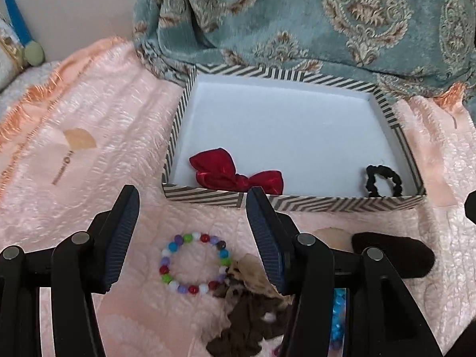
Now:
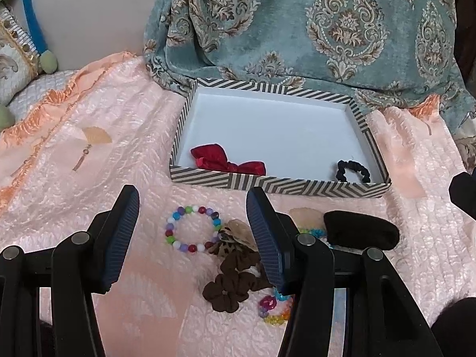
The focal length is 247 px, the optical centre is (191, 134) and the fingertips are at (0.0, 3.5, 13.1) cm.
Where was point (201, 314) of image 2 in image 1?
out of view
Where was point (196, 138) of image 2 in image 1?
[196, 142]
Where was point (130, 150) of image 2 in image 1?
[116, 159]
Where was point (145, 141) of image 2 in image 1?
[133, 147]
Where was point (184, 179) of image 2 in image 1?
[182, 198]
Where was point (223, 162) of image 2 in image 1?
[230, 174]
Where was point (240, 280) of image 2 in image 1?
[252, 330]
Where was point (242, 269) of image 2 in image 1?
[255, 317]
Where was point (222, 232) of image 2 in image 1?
[230, 276]
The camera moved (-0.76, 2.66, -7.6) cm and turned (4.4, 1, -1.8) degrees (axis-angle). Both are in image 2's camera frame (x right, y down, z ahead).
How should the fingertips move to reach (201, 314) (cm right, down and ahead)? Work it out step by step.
In image 1: out of view, so can't triangulate
Depth by eye ≈ 20.1 cm
Right of the camera ≈ 1.0 cm
Down from the camera ≈ 18.4 cm
Offset = (right, down, depth) − fingertips = (1.0, 18.4, 20.1) − (0.0, 3.5, 13.1) = (1.0, 14.9, 7.0) cm
Between the fingers? no
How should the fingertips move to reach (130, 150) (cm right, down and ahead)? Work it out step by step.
In image 1: (116, 159)
Lens distortion: small
With the camera's turn undone = (116, 159) rotated by (-4.4, -1, 1.8) degrees = (109, 176)
Disparity in y = 176 − 150 = 26 px
Pixels from centre = 176 − 134 = 42 px
Depth = (focal length × move down − pixels from centre × move ahead) / disparity = (247 × 2.66 − 42 × (-7.6)) / 26 = (657.02 − (-319.2)) / 26 = 976.22 / 26 = 37.5 cm
Right of the camera ≈ -9.5 cm
Down from the camera ≈ 2.6 cm
Offset = (right, down, depth) − fingertips = (-9.5, 2.6, 37.5) − (0.0, 3.5, 13.1) = (-9.5, -0.9, 24.4) cm
Between the fingers? no
